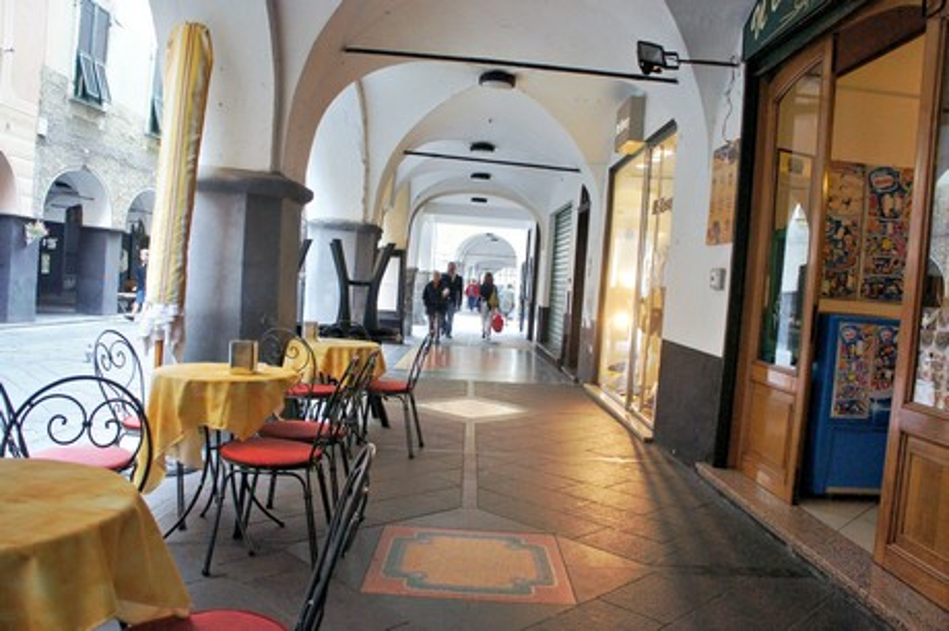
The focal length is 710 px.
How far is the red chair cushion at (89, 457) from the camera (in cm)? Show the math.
Edges: (34, 452), (128, 466)
Actual span: about 38.3 cm
Span in pixels = sqrt((128 - 34)^2 + (466 - 452)^2) = 95 px
Depth = focal length * actual span / span in pixels = 710 * 38.3 / 95 = 286.2 cm
